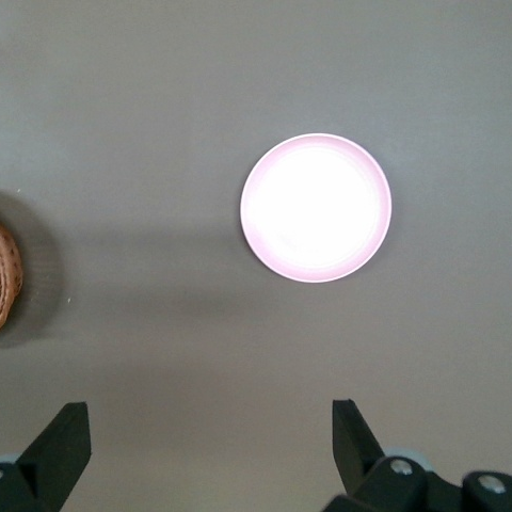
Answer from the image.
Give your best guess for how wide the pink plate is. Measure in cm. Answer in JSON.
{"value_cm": 19.6}
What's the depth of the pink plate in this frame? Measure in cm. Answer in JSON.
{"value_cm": 55.9}
